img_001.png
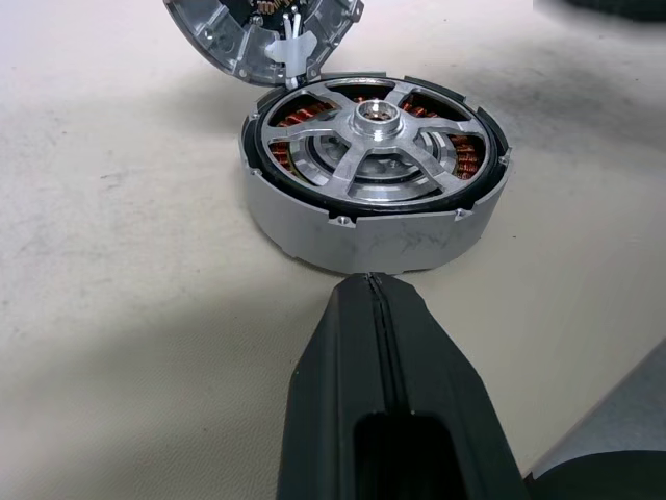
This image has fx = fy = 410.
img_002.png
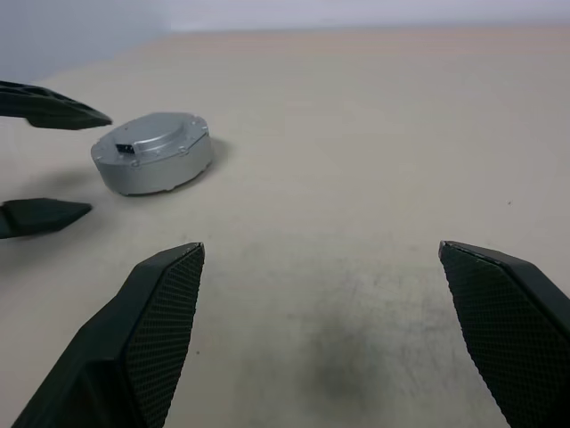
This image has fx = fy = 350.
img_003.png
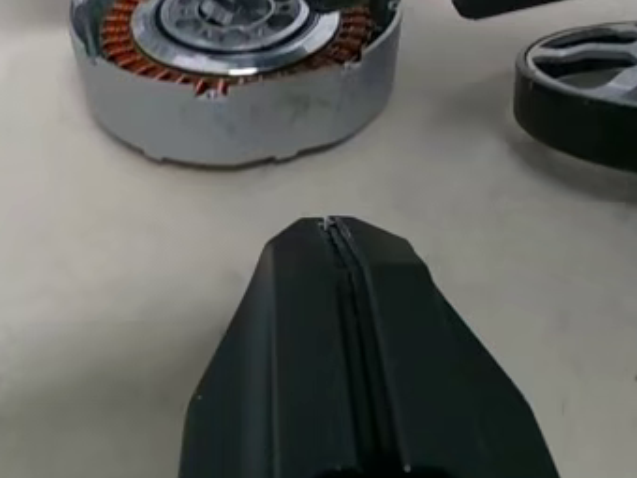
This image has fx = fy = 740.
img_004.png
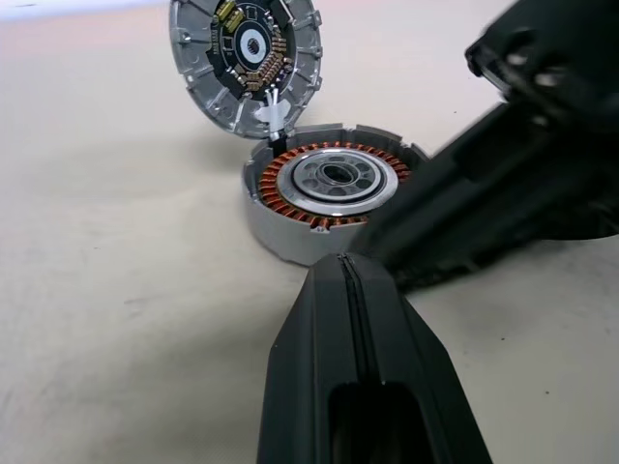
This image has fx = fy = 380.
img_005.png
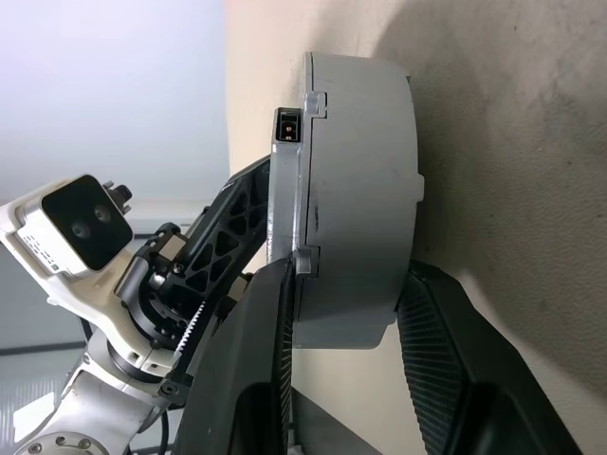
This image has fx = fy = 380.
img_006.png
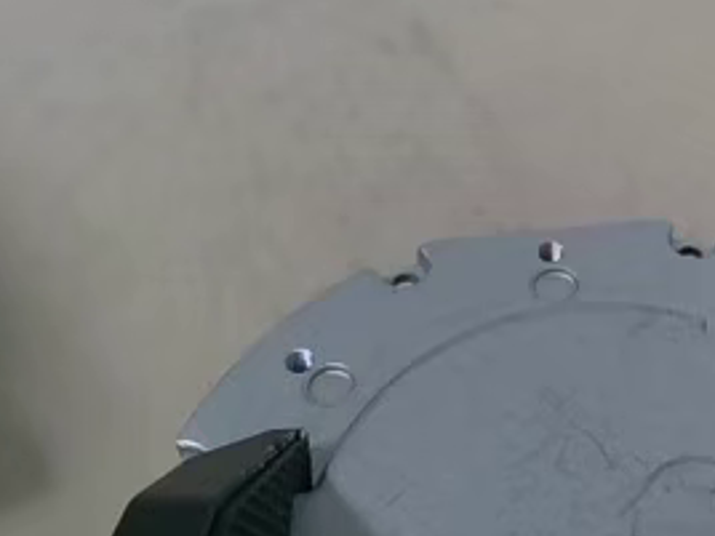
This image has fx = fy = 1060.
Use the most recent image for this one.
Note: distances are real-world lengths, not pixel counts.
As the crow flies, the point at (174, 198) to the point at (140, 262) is 0.6 inches.
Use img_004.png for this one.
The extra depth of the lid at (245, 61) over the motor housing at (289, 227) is 1.3 inches.
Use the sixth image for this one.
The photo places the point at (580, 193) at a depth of 6.8 inches.
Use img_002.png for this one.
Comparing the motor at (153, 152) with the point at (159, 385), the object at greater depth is the motor at (153, 152).
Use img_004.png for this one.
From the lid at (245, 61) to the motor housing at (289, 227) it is 3.7 inches.
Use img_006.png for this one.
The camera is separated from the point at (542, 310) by 4.2 inches.
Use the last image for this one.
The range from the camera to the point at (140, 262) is 6.9 inches.
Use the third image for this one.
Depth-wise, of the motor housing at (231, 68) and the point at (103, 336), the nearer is the point at (103, 336).
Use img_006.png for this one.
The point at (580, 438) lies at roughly 3.7 inches from the camera.
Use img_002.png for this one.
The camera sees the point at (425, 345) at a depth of 5.8 inches.
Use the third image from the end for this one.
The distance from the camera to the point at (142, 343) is 5.8 inches.
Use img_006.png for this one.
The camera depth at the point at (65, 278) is 6.8 inches.
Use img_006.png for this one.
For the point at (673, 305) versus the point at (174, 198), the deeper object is the point at (174, 198).
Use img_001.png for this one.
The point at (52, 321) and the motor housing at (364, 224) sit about 3.9 inches from each other.
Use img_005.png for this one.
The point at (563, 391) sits 3.0 inches from the camera.
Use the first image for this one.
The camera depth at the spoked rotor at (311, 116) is 6.4 inches.
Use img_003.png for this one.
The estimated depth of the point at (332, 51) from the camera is 7.7 inches.
